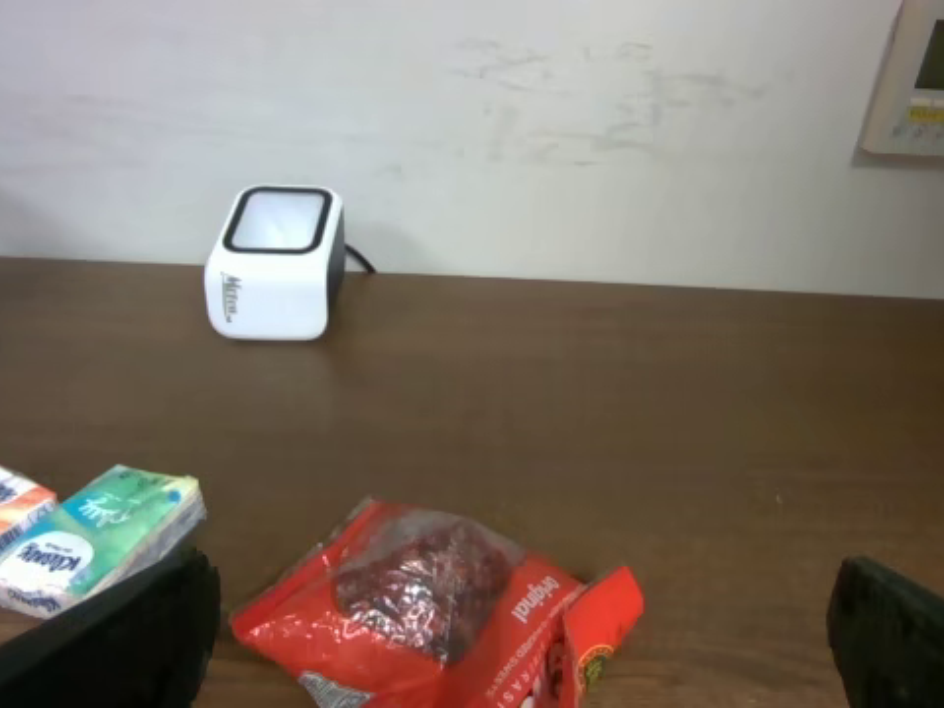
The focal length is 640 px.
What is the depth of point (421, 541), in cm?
28.4
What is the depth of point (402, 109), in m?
0.554
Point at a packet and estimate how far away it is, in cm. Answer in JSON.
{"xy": [122, 522], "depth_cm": 28.8}
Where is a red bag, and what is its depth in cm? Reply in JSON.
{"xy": [419, 618], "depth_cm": 24.7}
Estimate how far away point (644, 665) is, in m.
0.271
